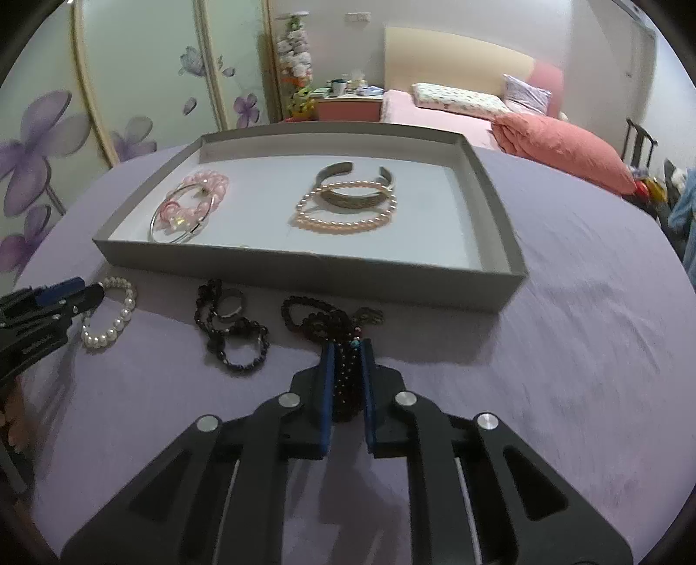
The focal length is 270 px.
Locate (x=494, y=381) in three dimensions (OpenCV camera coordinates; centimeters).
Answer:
(7.5, 5.0, 11.4)

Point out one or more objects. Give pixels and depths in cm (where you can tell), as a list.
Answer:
- grey tray (304, 274): 13.6 cm
- dark red bead string (335, 330)
- purple worktop (565, 369): 11.2 cm

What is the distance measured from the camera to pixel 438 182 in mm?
226

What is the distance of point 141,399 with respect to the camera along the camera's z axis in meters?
0.109

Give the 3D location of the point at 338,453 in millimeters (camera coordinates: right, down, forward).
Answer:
(-4, 73, 99)

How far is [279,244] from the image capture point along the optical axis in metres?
0.179

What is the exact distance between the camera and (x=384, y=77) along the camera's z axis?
5.107ft

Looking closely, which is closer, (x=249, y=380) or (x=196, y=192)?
(x=249, y=380)

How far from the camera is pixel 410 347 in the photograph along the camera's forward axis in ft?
0.426

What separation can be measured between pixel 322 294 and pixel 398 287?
43 millimetres

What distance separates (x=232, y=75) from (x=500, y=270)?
1.790 meters

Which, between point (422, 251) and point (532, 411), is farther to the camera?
point (422, 251)

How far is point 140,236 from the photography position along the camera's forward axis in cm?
19.9

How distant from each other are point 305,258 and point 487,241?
0.124m

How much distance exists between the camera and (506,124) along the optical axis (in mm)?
967

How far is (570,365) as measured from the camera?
0.369 feet

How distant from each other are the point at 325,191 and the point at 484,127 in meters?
1.490

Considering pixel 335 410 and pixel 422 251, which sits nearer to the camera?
pixel 335 410
